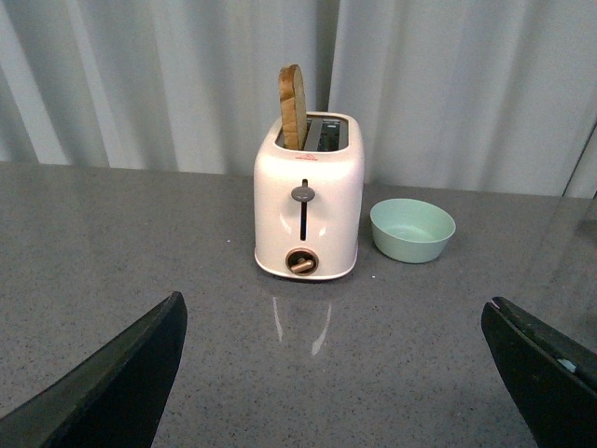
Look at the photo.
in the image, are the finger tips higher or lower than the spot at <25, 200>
The finger tips are lower in the image.
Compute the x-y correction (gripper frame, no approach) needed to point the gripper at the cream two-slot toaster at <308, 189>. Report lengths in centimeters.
Go 0.2 cm to the right and 8.7 cm down.
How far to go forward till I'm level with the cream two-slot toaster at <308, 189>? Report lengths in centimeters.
Roughly 27.6 cm ahead of the tips.
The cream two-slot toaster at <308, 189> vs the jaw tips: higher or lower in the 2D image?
The cream two-slot toaster at <308, 189> is higher in the 2D image.
